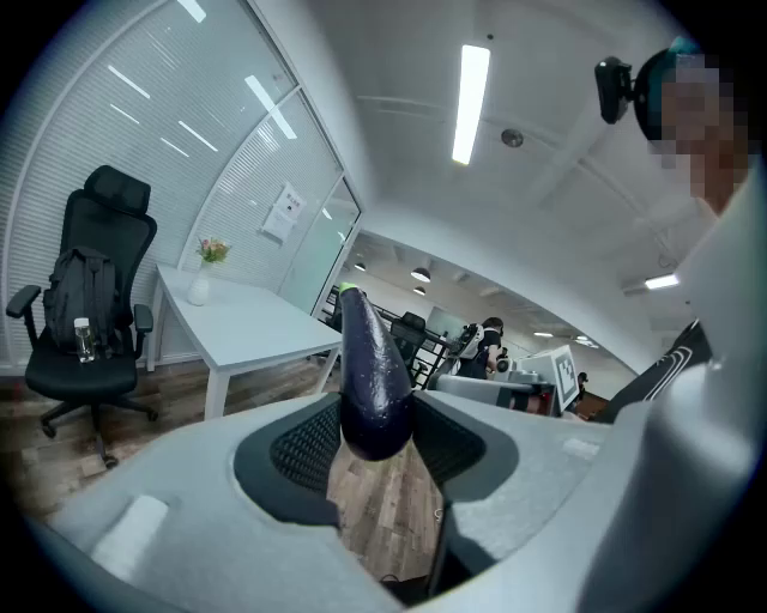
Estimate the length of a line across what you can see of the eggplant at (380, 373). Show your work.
Actual size ≈ 3.9 cm
Endpoints: (341, 374), (407, 373)
Apparent size = √((407 − 341)² + (374 − 373)²) = 66 px
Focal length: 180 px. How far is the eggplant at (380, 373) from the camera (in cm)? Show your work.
Distance = focal length × actual size ÷ apparent size = 180 × 3.9 ÷ 66 = 10.6 cm
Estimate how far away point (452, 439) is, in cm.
6.3
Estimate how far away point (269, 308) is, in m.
1.110
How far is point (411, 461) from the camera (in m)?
1.265
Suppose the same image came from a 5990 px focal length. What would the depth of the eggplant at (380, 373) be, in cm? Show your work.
Distance = focal length × actual size ÷ apparent size = 5990 × 3.9 ÷ 66 = 354.0 cm
